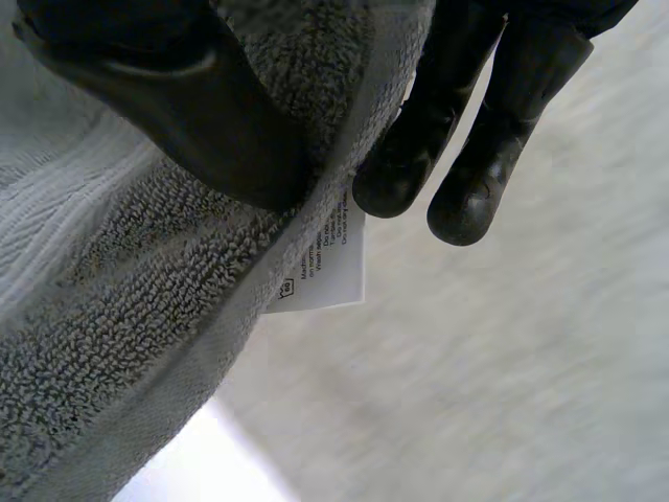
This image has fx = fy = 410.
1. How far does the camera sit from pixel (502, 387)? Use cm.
50.3 cm.
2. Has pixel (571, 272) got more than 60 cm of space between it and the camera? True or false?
False.
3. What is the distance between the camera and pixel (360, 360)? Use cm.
54.2 cm.
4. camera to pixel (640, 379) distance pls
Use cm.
46.9 cm.
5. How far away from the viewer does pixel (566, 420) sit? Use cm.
48.7 cm.
